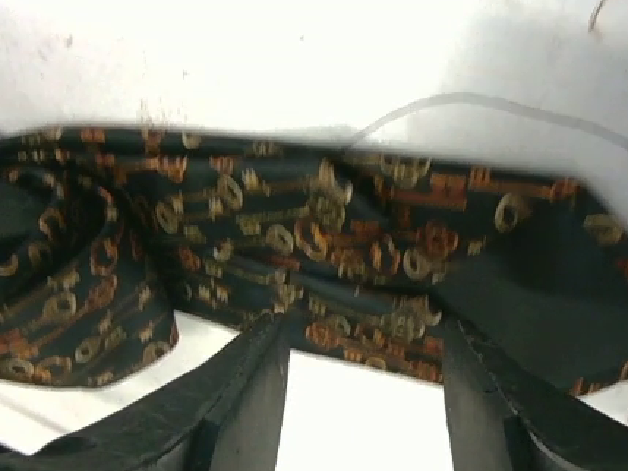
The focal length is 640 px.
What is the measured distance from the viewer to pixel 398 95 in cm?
14.9

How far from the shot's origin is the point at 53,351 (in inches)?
7.64

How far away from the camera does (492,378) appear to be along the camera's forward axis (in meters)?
0.097

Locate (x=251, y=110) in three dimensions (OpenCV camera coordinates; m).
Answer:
(-0.016, -0.033, 0.170)

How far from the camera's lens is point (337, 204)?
0.543ft

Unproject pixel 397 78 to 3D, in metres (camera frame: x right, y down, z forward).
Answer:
(0.020, -0.036, 0.147)

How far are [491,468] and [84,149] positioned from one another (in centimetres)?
16.1

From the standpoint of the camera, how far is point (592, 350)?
0.538 ft

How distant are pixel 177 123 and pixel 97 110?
28 millimetres

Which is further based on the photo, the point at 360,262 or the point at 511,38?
the point at 360,262

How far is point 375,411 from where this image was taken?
0.734ft

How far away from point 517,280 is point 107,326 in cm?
12.5

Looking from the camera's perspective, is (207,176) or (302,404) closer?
(207,176)

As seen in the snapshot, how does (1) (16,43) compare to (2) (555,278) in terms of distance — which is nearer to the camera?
(2) (555,278)

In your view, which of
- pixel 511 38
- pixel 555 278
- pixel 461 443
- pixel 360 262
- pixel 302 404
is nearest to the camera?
pixel 461 443

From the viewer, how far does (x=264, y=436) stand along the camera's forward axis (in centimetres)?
11.2

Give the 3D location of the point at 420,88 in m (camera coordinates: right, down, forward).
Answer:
(0.025, -0.034, 0.146)

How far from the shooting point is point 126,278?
20.1 cm

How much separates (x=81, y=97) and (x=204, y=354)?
0.103 m

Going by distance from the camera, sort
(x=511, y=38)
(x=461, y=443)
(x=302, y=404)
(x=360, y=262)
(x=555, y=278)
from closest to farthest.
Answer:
(x=461, y=443) < (x=511, y=38) < (x=555, y=278) < (x=360, y=262) < (x=302, y=404)

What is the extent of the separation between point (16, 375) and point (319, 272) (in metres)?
0.096

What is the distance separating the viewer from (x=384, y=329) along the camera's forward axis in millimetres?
191

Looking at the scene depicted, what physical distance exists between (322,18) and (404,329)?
92mm
